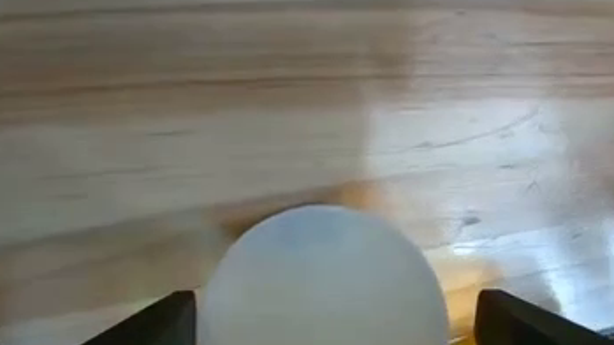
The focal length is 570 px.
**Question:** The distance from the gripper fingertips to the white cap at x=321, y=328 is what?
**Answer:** 8 mm away.

